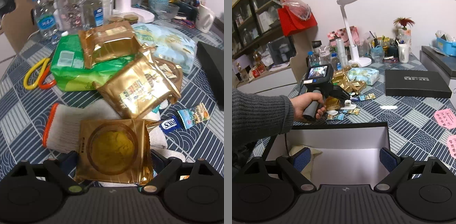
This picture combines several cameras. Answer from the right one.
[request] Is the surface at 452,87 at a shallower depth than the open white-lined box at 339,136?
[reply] No
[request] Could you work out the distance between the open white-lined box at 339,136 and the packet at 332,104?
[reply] They're about 20.6 cm apart.
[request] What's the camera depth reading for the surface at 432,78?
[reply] It's 52.2 cm away.
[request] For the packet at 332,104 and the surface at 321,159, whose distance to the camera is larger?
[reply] The packet at 332,104, I'd say.
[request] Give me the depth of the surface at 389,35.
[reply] The depth is 94.6 cm.
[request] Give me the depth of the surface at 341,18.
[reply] Roughly 91.6 cm from the viewpoint.
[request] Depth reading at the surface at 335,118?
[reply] Roughly 49.1 cm.
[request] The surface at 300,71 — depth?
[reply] Approximately 100.9 cm.
